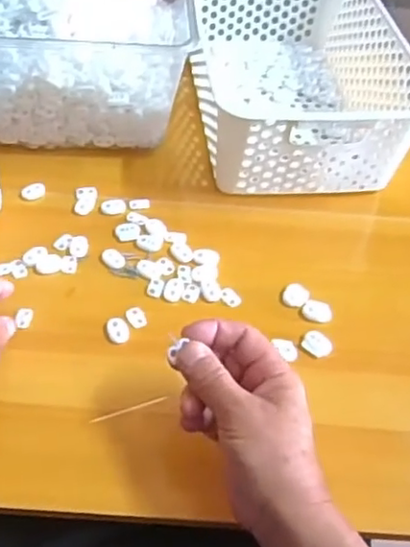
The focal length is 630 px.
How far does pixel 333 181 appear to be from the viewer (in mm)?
615

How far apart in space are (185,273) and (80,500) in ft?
0.684

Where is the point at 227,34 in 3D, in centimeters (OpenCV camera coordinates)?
(2.7, -30.0, 77.8)

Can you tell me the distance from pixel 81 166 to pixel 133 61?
0.386ft

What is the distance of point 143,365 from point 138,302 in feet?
0.200

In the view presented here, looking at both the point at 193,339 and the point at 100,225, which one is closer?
the point at 193,339

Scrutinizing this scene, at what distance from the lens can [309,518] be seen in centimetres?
36.4

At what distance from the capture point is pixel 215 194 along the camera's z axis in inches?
25.25

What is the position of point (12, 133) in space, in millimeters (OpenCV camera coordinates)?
(-193, -140, 613)

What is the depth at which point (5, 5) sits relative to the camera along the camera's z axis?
585 millimetres

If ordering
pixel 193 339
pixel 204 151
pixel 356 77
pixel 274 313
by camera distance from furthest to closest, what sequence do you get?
pixel 356 77
pixel 204 151
pixel 274 313
pixel 193 339

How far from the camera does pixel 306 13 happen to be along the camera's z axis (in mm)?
773

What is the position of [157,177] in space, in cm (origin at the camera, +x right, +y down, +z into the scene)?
(-4.8, -9.9, 63.7)

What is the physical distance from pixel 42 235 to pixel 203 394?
0.248 meters

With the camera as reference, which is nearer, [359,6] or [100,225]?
[100,225]

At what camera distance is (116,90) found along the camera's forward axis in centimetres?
58.1

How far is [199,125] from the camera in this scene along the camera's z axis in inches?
27.26

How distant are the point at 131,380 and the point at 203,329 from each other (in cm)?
9.7

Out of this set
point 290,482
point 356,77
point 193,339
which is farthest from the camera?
point 356,77

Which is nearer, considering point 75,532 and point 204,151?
point 75,532

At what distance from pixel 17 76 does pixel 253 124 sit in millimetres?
221

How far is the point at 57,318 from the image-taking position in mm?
517

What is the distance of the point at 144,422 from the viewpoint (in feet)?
1.552
